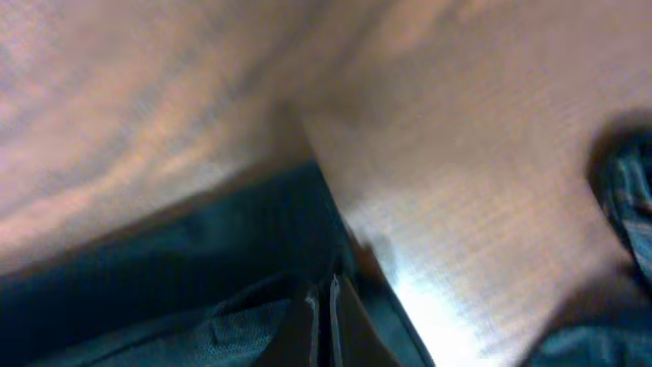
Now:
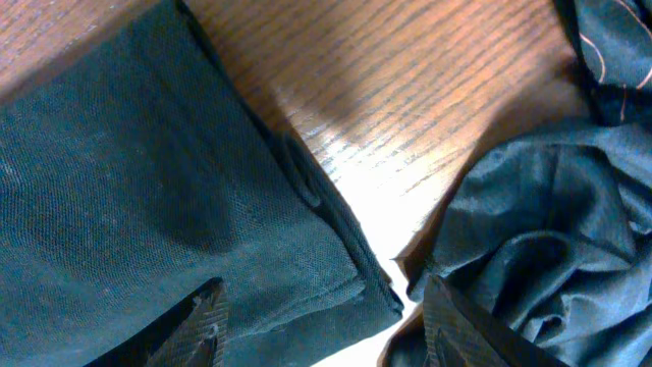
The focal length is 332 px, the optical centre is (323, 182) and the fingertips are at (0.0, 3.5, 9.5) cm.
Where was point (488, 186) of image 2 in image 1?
[560, 359]
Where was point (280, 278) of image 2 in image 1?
out of view
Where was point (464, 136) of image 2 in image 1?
[535, 312]
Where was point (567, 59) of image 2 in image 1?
[624, 260]
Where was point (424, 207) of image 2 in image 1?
out of view
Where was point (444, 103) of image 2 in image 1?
[519, 285]
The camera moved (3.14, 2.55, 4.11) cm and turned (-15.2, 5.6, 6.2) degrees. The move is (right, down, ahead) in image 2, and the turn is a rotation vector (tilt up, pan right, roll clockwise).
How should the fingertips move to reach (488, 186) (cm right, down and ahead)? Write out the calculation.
Match in image 1: (560, 359)
Lens distortion: small
Corrected for the turn = (560, 359) rotated by (15.2, -5.6, -6.2) degrees = (508, 231)
Disparity in y = 231 - 186 = 45 px
Pixels from centre = 231 - 182 = 49 px
Depth = (focal length * move down - pixels from centre * move ahead) / disparity = (332 * 2.55 - 49 * 4.11) / 45 = (846.6 - 201.39) / 45 = 645.21 / 45 = 14.3 cm
Right of the camera = (x - centre x) * depth / focal length = (488 - 323) * 14.3 / 332 = 7.1 cm
Down from the camera = (y - centre y) * depth / focal length = (186 - 182) * 14.3 / 332 = 0.2 cm
Offset = (right, down, depth) - fingertips = (7.1, 0.2, 14.3) - (0.0, 3.5, 9.5) = (7.1, -3.3, 4.8) cm
Is that point where the fingertips would close? no
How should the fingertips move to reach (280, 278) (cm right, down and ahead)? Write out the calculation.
Match in image 1: out of view, so can't triangulate
Depth ≈ 13.7 cm
Right of the camera = (x - centre x) * depth / focal length = (280 - 323) * 13.7 / 332 = -1.8 cm
Down from the camera = (y - centre y) * depth / focal length = (278 - 182) * 13.7 / 332 = 4.0 cm
Offset = (right, down, depth) - fingertips = (-1.8, 4.0, 13.7) - (0.0, 3.5, 9.5) = (-1.8, 0.5, 4.2) cm
Is that point where the fingertips would close? no
